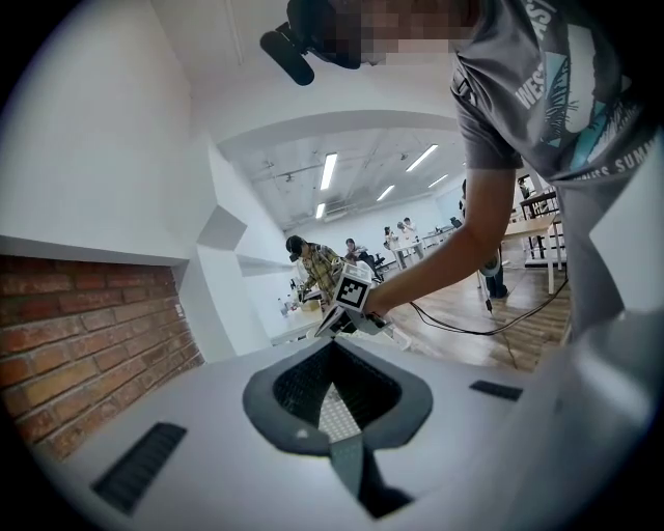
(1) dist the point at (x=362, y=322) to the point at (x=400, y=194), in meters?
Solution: 5.650 m
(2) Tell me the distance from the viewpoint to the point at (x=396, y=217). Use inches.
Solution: About 193.6 in.
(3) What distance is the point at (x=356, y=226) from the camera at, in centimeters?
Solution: Depth: 490.7 cm.
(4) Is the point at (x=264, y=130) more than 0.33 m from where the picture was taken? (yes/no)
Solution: Yes.
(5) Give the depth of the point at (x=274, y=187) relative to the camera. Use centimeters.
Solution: The camera is 300.8 cm from the point at (x=274, y=187).
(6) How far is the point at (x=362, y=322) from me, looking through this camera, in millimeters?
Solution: Looks like 311 mm.
